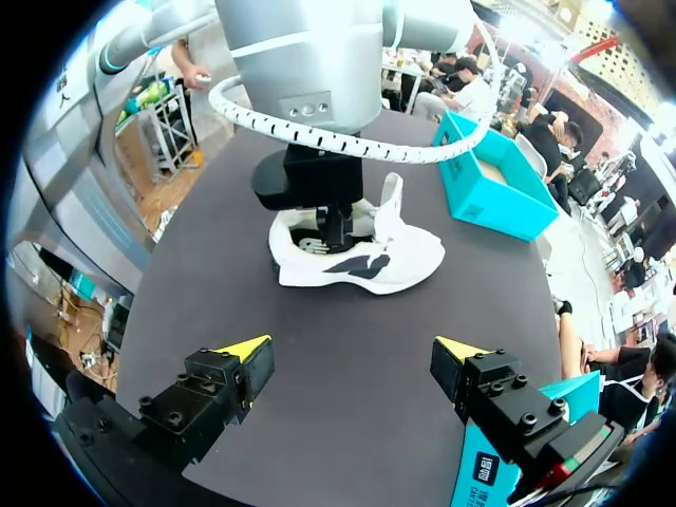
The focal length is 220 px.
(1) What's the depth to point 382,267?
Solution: It's 0.322 metres away.
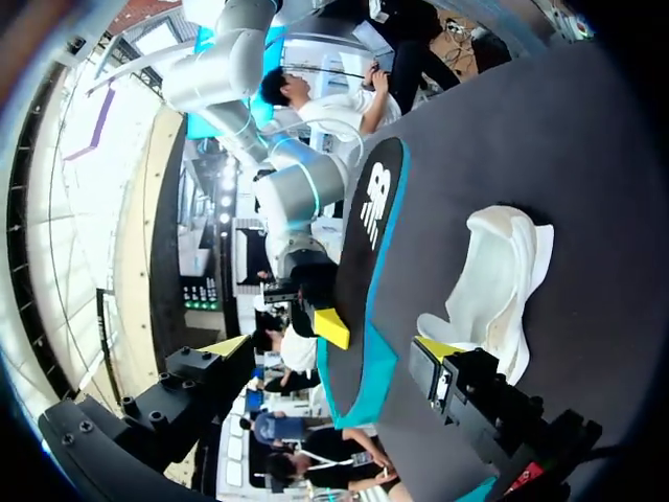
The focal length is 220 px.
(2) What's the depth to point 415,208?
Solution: It's 0.488 metres away.
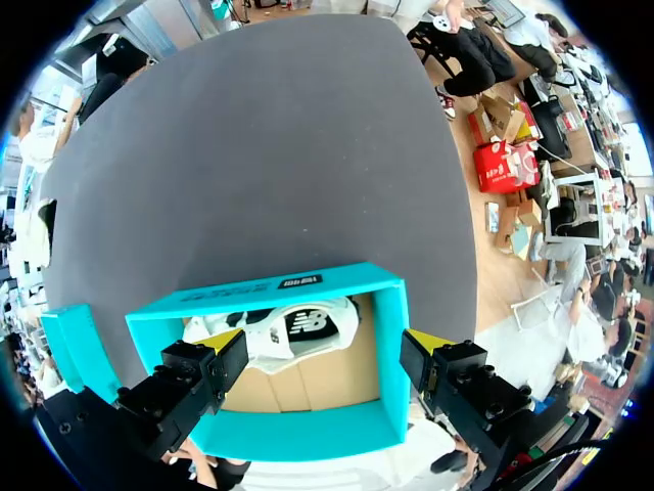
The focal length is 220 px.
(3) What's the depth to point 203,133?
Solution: It's 0.319 metres away.
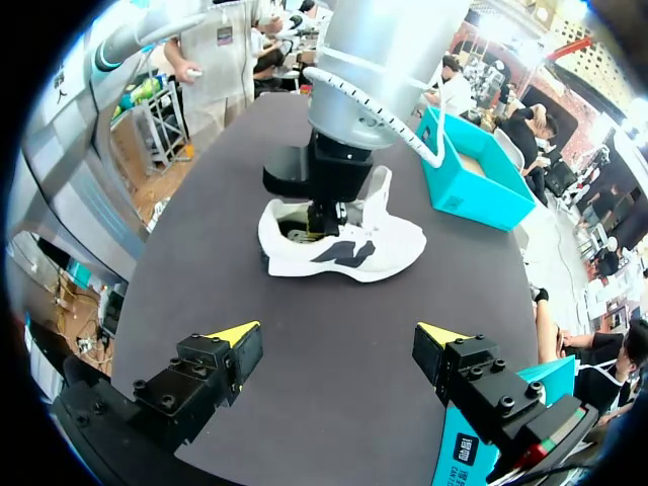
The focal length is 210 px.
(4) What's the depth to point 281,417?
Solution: It's 0.235 metres away.
